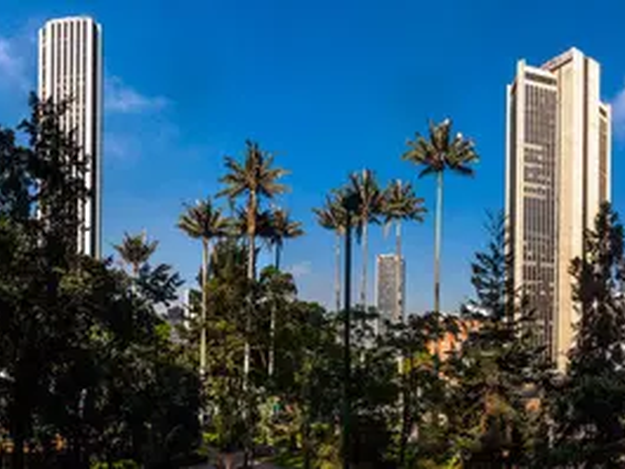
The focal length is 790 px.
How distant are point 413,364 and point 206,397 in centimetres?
771

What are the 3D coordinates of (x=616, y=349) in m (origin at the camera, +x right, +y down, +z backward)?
(8.44, 3.23, -22.99)

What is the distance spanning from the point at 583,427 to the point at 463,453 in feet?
12.3

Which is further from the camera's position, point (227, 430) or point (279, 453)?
point (279, 453)

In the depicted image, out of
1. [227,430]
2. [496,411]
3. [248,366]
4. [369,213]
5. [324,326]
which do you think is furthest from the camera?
[369,213]

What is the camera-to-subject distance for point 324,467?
23.7 m

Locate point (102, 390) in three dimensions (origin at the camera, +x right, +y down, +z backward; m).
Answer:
(-5.93, 4.39, -21.96)

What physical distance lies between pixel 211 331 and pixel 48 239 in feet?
64.3

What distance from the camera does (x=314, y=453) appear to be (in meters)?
25.4

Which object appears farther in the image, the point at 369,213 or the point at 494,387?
the point at 369,213

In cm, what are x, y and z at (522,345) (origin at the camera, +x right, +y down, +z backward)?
(585, 312, -2293)

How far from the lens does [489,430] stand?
21.8 meters

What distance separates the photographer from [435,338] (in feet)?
97.0

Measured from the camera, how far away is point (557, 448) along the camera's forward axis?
20793 mm

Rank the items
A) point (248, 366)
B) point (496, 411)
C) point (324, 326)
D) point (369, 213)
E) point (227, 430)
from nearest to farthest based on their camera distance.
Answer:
1. point (496, 411)
2. point (227, 430)
3. point (324, 326)
4. point (248, 366)
5. point (369, 213)

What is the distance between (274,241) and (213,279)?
8.58 metres

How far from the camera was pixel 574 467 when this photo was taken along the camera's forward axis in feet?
70.6

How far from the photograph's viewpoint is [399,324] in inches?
1138

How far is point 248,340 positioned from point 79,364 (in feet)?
56.2

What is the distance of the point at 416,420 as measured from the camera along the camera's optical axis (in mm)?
25591

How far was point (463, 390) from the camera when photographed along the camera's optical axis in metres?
23.0

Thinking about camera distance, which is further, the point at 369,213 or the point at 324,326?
the point at 369,213

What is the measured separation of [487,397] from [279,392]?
10.3 m
